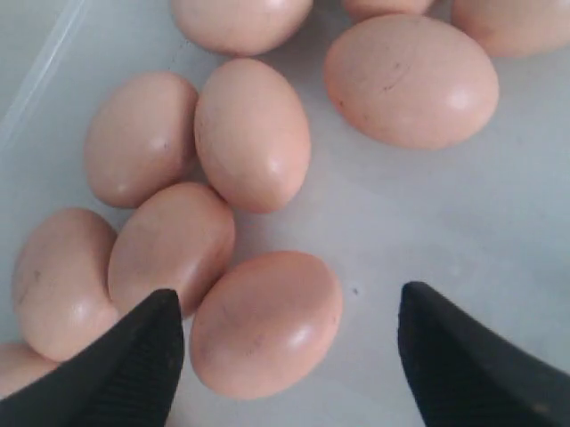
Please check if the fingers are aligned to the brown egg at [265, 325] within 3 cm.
yes
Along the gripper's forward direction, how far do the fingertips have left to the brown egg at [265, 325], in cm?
1.3 cm
